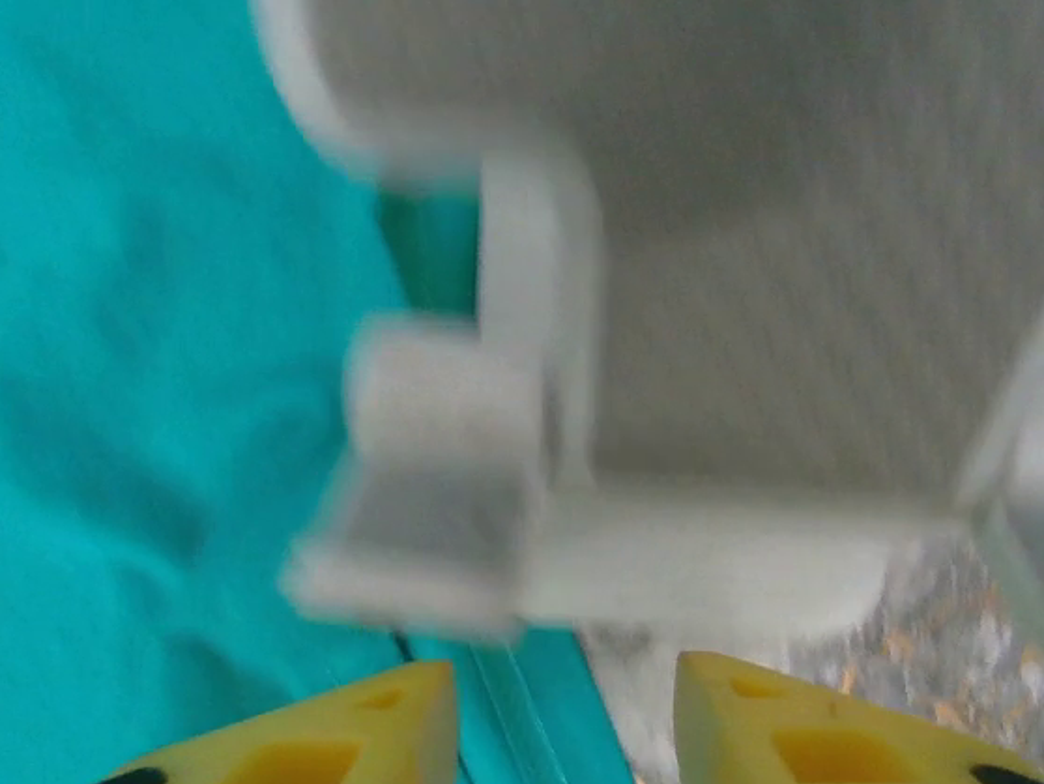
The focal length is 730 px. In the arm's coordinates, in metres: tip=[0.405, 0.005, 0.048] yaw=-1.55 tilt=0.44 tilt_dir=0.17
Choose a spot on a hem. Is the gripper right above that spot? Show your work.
Hem: pixel (522, 754)
Spot straight below the gripper: (579, 625)
Gap right in the picture ~ -0.009 m
Gap up in the picture ~ -0.022 m
Picture right, in the arm's axes = (cos(yaw), sin(yaw)) = (cos(-1.55), sin(-1.55)) = (0.021, -1.000)
Picture up, in the arm's axes = (-sin(yaw), cos(yaw)) = (1.000, 0.021)
Move = gap right * picture right + gap up * picture up = -0.009 * (0.021, -1.000) + (-0.022) * (1.000, 0.021) = (-0.022, 0.009) m
Goal = tip + move = (0.405, 0.005) + (-0.022, 0.009) = (0.383, 0.014) m
Distance to move = sqrt((-0.022)**2 + 0.009**2) = 0.024 m
Lined up (within 0.02 m)? 0.024 >= 0.02, so no
